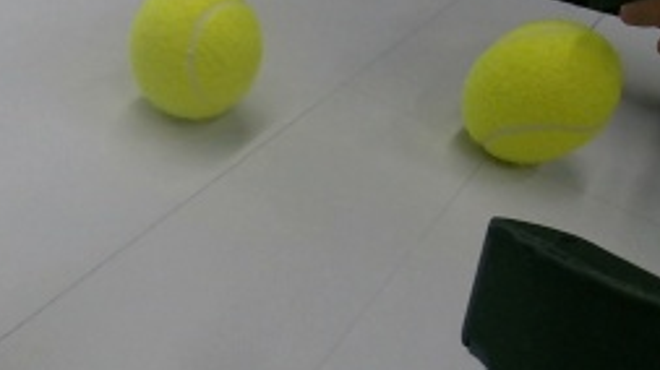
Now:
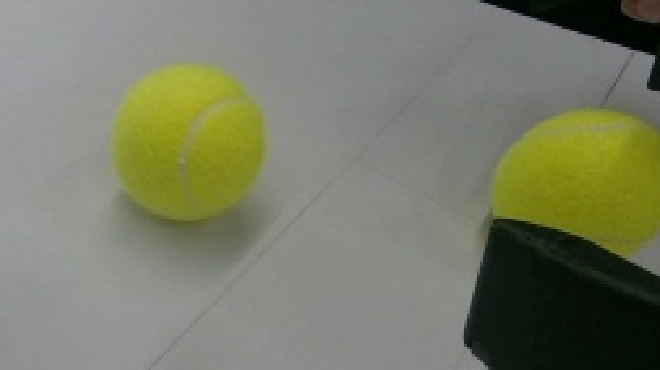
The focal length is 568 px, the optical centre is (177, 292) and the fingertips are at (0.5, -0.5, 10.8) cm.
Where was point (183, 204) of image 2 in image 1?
[191, 95]
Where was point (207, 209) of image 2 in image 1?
[212, 104]
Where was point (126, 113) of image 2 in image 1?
[143, 15]
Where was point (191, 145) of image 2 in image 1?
[198, 37]
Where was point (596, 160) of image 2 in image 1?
[546, 54]
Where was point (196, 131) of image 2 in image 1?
[203, 25]
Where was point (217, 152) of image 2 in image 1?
[220, 43]
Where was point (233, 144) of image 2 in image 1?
[234, 39]
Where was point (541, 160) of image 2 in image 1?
[500, 60]
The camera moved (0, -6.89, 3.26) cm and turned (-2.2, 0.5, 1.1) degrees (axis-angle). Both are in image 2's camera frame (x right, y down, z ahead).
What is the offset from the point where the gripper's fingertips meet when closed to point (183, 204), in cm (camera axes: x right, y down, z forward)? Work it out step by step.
In image 1: (191, 95)
Lens distortion: small
Corrected for the turn = (191, 95) rotated by (2.2, -0.5, -1.1) degrees = (182, 70)
Shift in y = 70 - 204 = -134 px
Pixels from centre = 70 - 292 = -222 px
Depth = (focal length * move down - pixels from centre * move ahead) / shift = (568 * (-6.89) - (-222) * 3.26) / (-134) = (-3913.52 - (-723.72)) / (-134) = -3189.8 / (-134) = 23.8 cm
Right of the camera = (x - centre x) * depth / focal length = (183 - 177) * 23.8 / 568 = 0.3 cm
Down from the camera = (y - centre y) * depth / focal length = (204 - 292) * 23.8 / 568 = -3.7 cm
Offset = (right, down, depth) - fingertips = (0.3, -3.7, 23.8) - (0.5, -0.5, 10.8) = (-0.2, -3.2, 13.0) cm
Between the fingers? no
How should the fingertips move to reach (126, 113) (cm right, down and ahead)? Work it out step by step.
In image 1: (143, 15)
Lens distortion: small
Corrected for the turn = (143, 15) rotated by (2.2, -0.5, -1.1) degrees = (132, -12)
Shift in y = -12 - 113 = -125 px
Pixels from centre = -12 - 292 = -304 px
Depth = (focal length * move down - pixels from centre * move ahead) / shift = (568 * (-6.89) - (-304) * 3.26) / (-125) = (-3913.52 - (-991.04)) / (-125) = -2922.48 / (-125) = 23.4 cm
Right of the camera = (x - centre x) * depth / focal length = (126 - 177) * 23.4 / 568 = -2.1 cm
Down from the camera = (y - centre y) * depth / focal length = (113 - 292) * 23.4 / 568 = -7.4 cm
Offset = (right, down, depth) - fingertips = (-2.1, -7.4, 23.4) - (0.5, -0.5, 10.8) = (-2.6, -6.9, 12.6) cm
Between the fingers? no
